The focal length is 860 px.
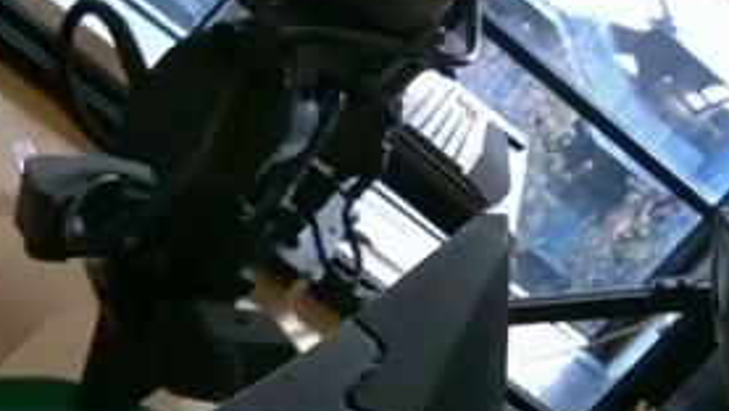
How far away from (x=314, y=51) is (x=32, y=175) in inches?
5.16

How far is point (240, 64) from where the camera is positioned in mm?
359

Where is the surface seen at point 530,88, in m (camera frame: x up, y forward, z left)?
(0.483, 3.458, -0.687)

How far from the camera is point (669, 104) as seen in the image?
3.327 metres

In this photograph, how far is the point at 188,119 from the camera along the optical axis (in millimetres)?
376

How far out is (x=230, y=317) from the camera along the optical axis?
0.403m

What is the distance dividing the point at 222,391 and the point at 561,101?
323.0 cm

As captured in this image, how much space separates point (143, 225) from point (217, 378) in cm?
7.6

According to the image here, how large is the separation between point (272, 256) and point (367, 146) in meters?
0.126

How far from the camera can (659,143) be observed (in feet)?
11.046

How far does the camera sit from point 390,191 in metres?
1.114

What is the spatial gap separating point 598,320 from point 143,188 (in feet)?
1.655

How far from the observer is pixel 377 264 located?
2.972 feet

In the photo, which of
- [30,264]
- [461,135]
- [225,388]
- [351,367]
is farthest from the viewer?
[461,135]

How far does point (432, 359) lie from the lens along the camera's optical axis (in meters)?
0.070

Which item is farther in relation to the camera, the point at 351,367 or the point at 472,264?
the point at 472,264

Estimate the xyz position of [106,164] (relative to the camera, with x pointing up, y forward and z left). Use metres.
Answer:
(0.019, 0.402, 0.112)

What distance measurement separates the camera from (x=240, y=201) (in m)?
0.388

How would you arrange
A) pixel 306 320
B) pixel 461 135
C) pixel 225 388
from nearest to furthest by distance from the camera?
pixel 225 388 → pixel 306 320 → pixel 461 135

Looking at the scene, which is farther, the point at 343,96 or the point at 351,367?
the point at 343,96

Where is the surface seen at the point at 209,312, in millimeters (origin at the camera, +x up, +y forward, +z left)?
(-45, 395, 65)

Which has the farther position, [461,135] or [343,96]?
[461,135]

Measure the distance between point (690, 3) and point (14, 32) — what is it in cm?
300.2
